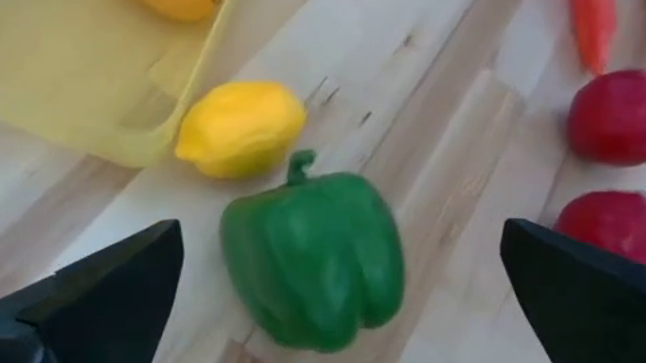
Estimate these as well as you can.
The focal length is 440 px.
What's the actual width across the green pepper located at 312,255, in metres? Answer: about 0.078 metres
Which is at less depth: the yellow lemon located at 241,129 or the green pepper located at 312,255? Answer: the green pepper
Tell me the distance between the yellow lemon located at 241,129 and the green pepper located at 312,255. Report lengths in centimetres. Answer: about 7.4 centimetres
